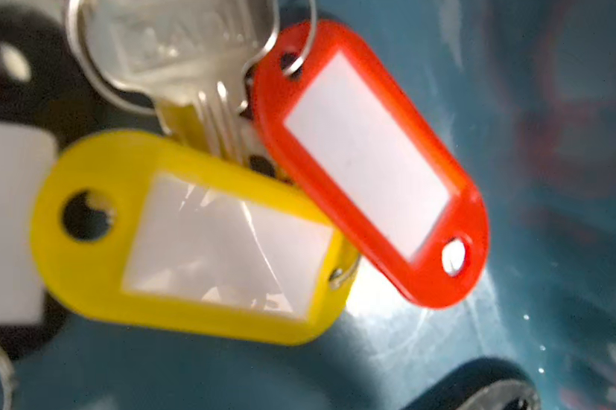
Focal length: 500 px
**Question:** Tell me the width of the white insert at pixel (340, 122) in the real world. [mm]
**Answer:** Approximately 12 mm.

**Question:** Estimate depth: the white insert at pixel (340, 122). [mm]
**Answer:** Approximately 71 mm.

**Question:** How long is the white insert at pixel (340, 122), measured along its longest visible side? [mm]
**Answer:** Approximately 29 mm.

